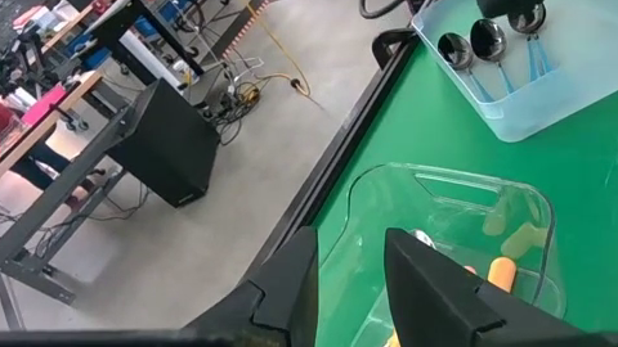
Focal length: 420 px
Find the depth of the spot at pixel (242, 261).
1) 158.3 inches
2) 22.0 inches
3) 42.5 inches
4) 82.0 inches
4
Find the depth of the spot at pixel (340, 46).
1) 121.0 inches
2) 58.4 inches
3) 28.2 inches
1
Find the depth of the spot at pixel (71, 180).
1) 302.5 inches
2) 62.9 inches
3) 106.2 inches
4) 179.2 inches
3
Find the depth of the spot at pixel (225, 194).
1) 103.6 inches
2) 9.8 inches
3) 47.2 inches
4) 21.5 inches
1
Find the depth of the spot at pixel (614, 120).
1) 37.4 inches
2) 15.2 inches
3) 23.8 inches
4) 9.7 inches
2
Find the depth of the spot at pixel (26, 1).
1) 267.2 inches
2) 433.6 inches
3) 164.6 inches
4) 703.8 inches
3
